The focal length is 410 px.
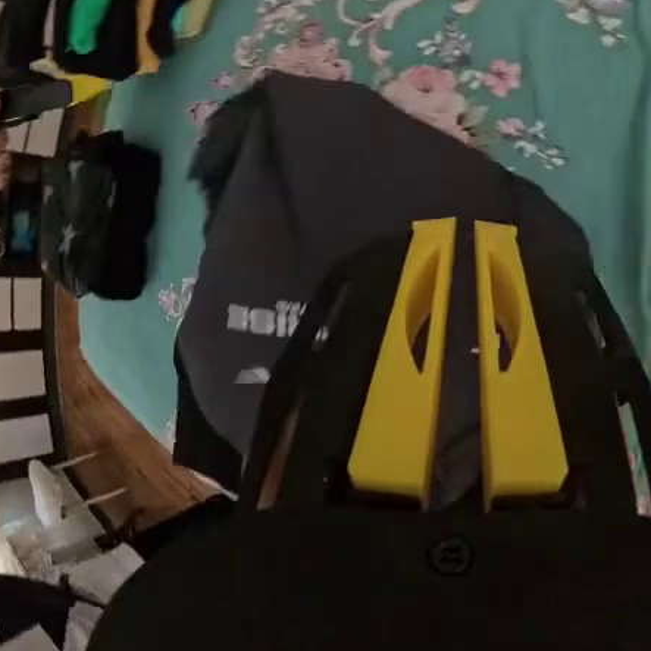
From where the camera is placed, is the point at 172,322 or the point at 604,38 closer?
the point at 604,38

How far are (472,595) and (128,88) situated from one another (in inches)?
46.18

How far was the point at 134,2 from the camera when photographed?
539 mm

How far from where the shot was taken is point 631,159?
0.997ft

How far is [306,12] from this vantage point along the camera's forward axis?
21.02 inches

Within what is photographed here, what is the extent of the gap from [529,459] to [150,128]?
38.56 inches

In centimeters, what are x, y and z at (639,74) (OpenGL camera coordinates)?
(30.8, 24.7, -27.7)

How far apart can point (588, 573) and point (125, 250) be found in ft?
2.862

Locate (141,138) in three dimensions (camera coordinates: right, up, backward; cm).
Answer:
(-43.7, 38.8, -85.1)

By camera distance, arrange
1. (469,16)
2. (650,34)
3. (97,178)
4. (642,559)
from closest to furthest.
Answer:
(642,559) → (650,34) → (469,16) → (97,178)

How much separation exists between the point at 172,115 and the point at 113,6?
0.269m

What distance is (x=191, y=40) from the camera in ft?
2.383

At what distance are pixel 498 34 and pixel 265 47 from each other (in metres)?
0.404

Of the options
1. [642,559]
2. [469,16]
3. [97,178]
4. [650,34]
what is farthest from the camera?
[97,178]

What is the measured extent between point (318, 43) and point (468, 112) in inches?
11.01

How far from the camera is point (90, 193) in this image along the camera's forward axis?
2.386 ft

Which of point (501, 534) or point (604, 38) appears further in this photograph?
point (604, 38)

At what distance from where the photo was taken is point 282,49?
56.9 centimetres

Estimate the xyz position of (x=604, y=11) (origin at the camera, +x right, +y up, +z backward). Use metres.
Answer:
(0.284, 0.332, -0.282)

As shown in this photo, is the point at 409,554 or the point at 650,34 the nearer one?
the point at 409,554

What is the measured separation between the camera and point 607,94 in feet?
0.996

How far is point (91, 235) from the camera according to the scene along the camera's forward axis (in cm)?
73.2

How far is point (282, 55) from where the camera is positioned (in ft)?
1.870
